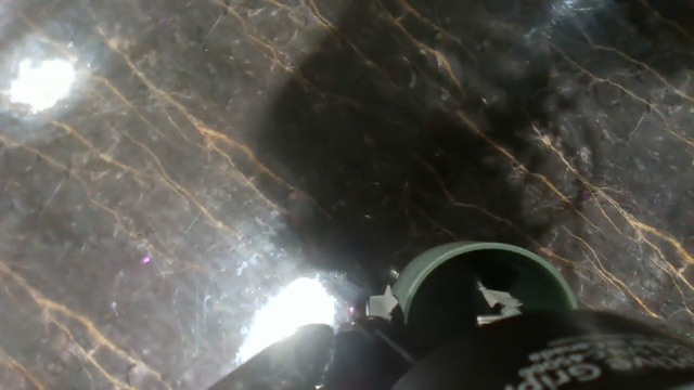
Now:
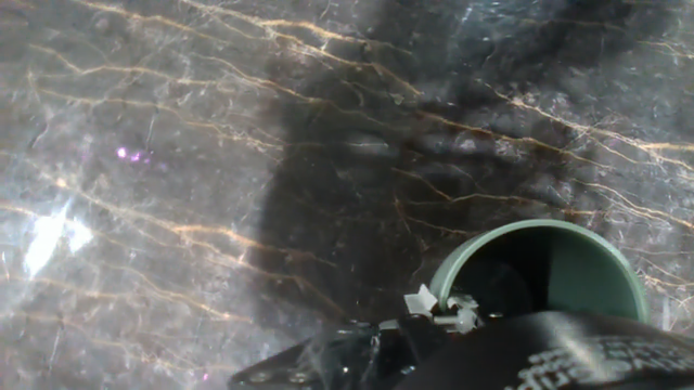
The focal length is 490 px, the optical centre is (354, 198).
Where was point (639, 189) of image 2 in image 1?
[613, 256]
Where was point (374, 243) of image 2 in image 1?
[372, 213]
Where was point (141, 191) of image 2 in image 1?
[182, 82]
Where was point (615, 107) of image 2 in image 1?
[625, 180]
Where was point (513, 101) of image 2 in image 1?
[542, 137]
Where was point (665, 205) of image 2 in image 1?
[628, 278]
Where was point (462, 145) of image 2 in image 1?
[482, 158]
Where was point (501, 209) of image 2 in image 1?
[491, 227]
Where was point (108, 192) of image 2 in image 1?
[152, 70]
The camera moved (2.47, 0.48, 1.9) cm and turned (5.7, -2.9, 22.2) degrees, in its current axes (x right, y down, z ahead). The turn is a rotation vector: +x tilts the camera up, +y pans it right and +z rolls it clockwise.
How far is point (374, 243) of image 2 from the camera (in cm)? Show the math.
Same point in image 1: (372, 213)
Lens distortion: small
Corrected for the turn = (372, 213) rotated by (-5.7, 2.9, -22.2) degrees = (410, 248)
Parallax in x = 410 − 374 = 36 px
Pixels from centre = 410 − 354 = 56 px
Depth = (focal length × move right − pixels from centre × move ahead) ÷ parallax = (490 × 2.47 − 56 × 1.9) ÷ 36 = (1210.3 − 106.4) ÷ 36 = 1103.9 ÷ 36 = 30.7 cm
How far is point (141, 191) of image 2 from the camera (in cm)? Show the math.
Same point in image 1: (182, 82)
Lens distortion: small
Corrected for the turn = (182, 82) rotated by (-5.7, 2.9, -22.2) degrees = (190, 199)
Parallax in x = 190 − 141 = 49 px
Pixels from centre = 190 − 354 = -164 px
Depth = (focal length × move right − pixels from centre × move ahead) ÷ parallax = (490 × 2.47 − (-164) × 1.9) ÷ 49 = (1210.3 − (-311.6)) ÷ 49 = 1521.9 ÷ 49 = 31.1 cm
